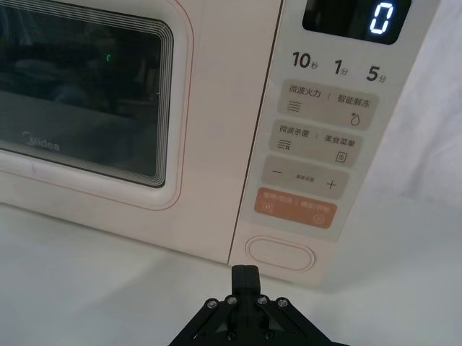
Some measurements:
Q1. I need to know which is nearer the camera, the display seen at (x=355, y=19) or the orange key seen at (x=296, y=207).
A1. display

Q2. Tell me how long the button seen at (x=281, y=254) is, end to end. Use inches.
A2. 2.2

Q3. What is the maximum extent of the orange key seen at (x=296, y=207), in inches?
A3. 2.3

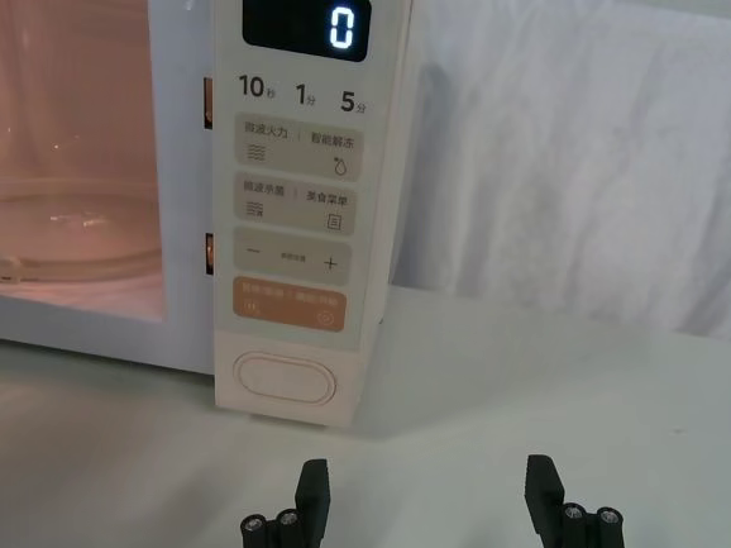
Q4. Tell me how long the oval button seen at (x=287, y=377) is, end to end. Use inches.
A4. 2.2

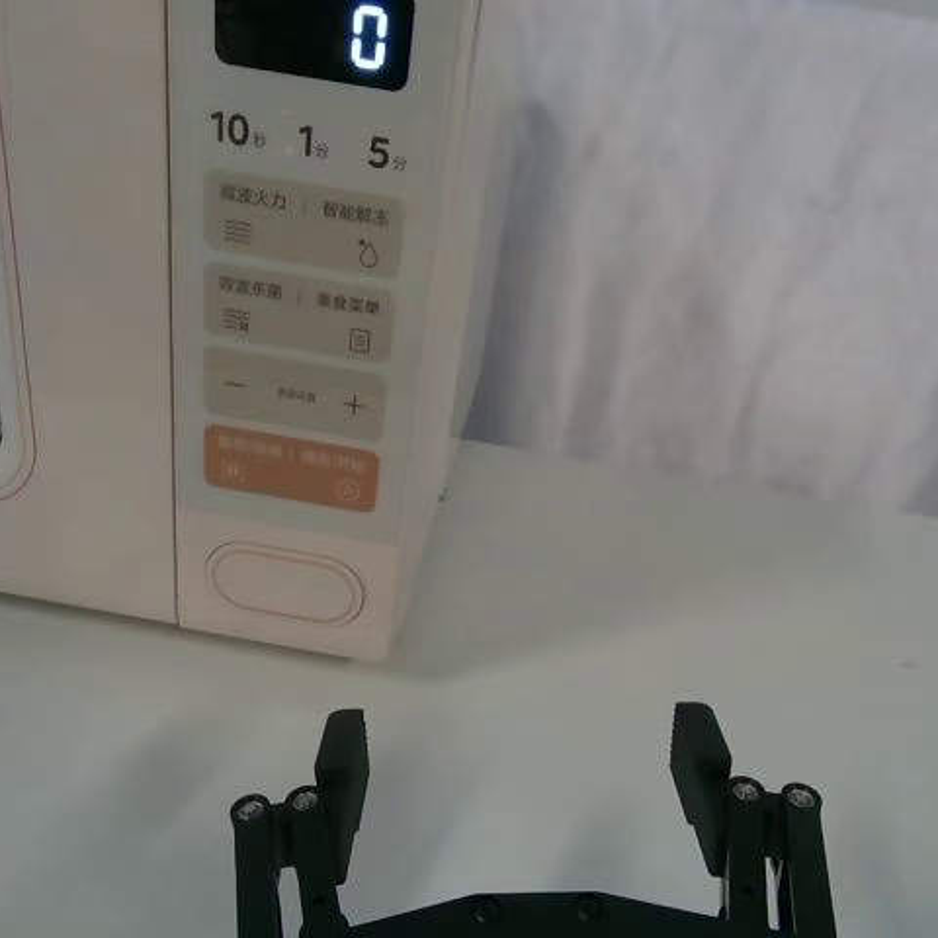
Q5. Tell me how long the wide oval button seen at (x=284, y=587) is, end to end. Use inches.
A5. 2.2

